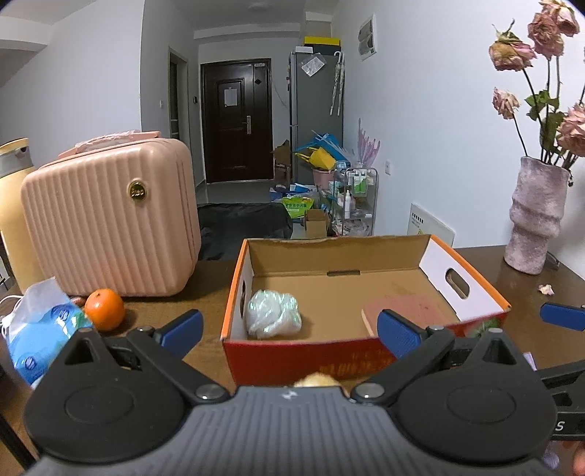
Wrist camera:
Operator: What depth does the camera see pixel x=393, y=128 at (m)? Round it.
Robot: 1.55 m, roughly.
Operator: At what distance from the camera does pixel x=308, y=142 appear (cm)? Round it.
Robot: The depth is 274 cm.
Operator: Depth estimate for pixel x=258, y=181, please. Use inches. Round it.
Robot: 181 in or so.
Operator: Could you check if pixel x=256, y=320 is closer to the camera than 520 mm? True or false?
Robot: true
